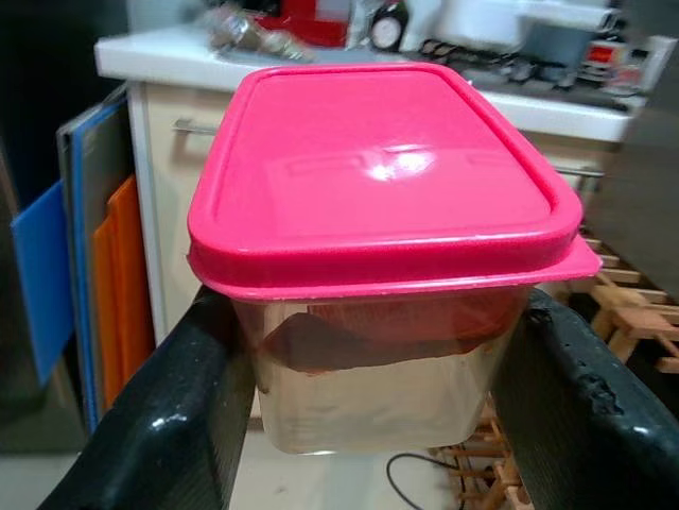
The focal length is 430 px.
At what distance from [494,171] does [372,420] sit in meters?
0.058

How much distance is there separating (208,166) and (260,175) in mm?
10

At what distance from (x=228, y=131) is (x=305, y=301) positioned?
4.8 cm

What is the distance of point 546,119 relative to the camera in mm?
572

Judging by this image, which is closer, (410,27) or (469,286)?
(469,286)

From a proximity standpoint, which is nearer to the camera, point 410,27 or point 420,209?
point 420,209

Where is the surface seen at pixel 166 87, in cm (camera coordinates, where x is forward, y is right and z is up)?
(52.3, -21.2, 19.6)

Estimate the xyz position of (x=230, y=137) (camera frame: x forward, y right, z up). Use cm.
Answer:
(8.9, -2.3, 2.3)

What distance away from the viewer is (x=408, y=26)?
3.296ft

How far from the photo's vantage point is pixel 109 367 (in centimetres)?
67.5

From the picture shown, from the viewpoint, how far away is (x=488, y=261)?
0.062 metres

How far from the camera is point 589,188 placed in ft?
2.041

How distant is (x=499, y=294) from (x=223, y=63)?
0.531 meters

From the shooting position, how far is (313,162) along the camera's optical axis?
8.2 cm

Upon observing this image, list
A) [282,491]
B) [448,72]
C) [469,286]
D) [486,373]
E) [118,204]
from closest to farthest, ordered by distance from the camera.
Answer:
[469,286], [486,373], [448,72], [118,204], [282,491]

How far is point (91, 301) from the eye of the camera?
23.02 inches

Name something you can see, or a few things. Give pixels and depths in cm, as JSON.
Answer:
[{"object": "pink lid", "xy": [381, 191], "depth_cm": 7.2}]

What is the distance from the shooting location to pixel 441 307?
0.228 ft
